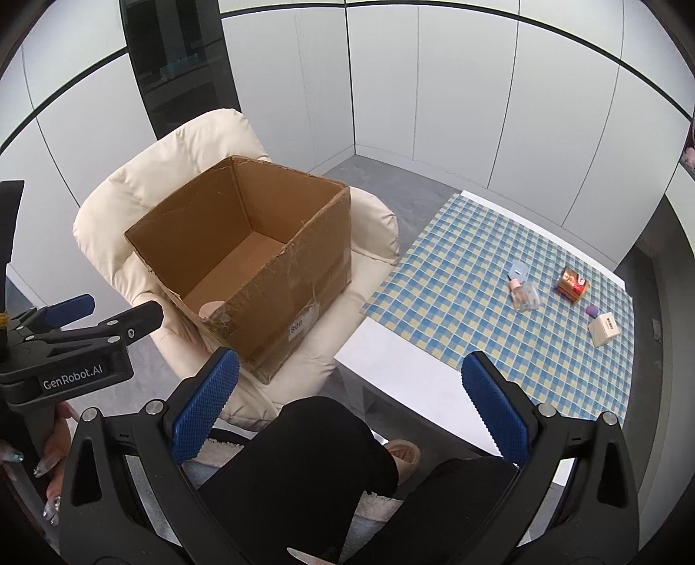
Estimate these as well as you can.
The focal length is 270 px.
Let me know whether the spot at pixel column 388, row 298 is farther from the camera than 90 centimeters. no
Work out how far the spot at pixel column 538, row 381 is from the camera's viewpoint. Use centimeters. Looks like 34.0 centimeters.
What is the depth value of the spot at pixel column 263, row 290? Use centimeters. About 30.1 centimeters from the camera.
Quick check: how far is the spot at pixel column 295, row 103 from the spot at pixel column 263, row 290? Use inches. Somewhere around 47.0 inches.
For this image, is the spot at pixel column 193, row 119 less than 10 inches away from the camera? no
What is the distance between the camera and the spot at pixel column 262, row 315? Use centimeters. Around 31.8 centimeters.
